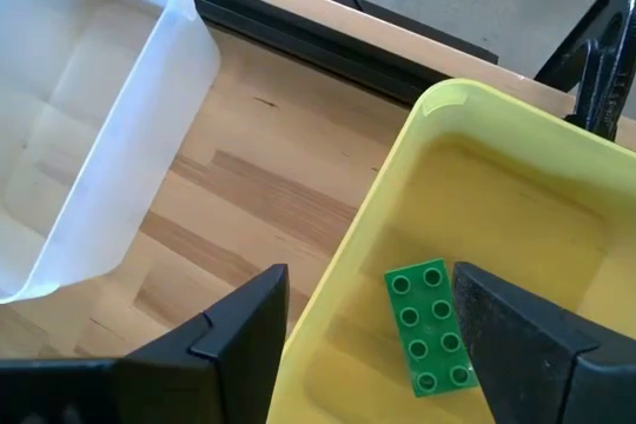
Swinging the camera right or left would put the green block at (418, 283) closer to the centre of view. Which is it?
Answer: Right.
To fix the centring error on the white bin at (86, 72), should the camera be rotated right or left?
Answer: Left.
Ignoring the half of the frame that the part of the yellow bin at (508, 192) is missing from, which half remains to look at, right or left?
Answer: Right.
